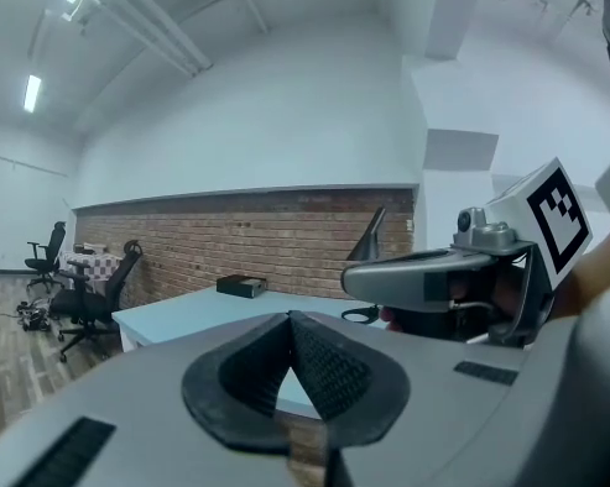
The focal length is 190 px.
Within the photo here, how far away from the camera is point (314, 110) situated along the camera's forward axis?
104.4cm

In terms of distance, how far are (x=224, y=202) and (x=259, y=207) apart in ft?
1.025

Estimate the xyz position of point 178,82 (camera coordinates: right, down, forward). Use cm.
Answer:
(-144.0, -185.1, 141.0)

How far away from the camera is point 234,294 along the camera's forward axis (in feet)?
3.474

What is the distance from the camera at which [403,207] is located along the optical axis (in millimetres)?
1056

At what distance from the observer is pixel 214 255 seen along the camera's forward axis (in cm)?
135.6

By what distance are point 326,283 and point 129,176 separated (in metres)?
2.381

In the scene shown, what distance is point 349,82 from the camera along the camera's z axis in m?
0.989

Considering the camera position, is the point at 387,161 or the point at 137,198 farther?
the point at 137,198

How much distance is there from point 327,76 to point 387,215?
1062mm

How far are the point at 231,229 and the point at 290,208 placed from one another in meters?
0.474

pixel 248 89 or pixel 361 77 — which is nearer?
pixel 361 77

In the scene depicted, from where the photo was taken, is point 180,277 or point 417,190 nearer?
point 417,190

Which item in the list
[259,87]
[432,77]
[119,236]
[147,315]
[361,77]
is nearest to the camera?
[147,315]

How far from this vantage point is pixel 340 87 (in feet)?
3.293

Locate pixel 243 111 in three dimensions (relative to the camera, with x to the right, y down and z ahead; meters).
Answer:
(-0.461, -1.002, 1.172)

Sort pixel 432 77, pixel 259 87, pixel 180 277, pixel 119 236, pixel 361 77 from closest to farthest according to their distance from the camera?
pixel 432 77 < pixel 361 77 < pixel 259 87 < pixel 180 277 < pixel 119 236

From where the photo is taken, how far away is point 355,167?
99.1 cm

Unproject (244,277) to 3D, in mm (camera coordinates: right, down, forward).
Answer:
(-395, 230, 1196)

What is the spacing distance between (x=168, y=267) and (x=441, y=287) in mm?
1933

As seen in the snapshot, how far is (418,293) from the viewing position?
0.370 ft

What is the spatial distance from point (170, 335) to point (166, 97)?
2.502 metres

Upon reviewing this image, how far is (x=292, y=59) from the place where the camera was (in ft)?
3.560
